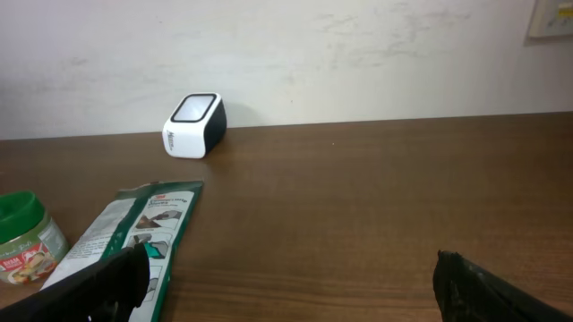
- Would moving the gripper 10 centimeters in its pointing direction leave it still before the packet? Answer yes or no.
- yes
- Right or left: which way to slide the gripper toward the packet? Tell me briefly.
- I'm going with left.
